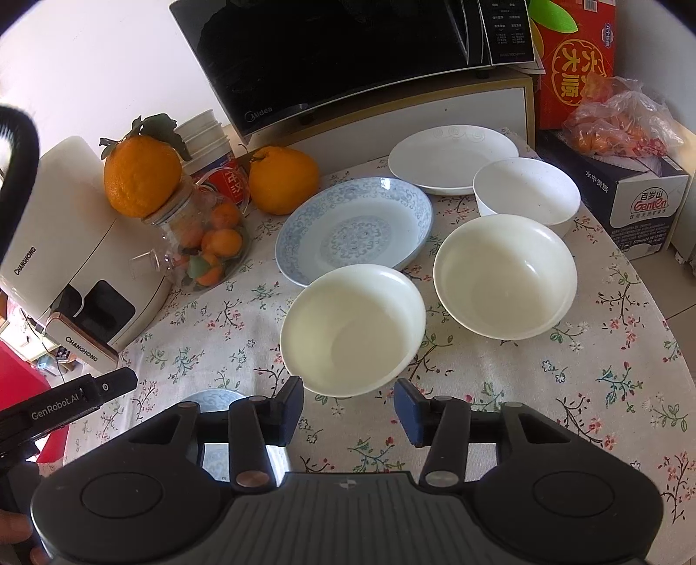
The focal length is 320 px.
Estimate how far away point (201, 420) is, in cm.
8.0
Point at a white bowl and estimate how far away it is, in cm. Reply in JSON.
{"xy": [353, 328], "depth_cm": 29.0}
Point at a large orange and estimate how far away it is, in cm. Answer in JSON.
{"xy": [283, 177], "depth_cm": 38.6}
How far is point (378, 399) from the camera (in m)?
0.245
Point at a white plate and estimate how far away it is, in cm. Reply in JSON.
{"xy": [440, 159], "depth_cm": 41.2}
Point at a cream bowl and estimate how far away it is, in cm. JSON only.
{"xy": [533, 189], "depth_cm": 30.3}
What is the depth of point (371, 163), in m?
0.452
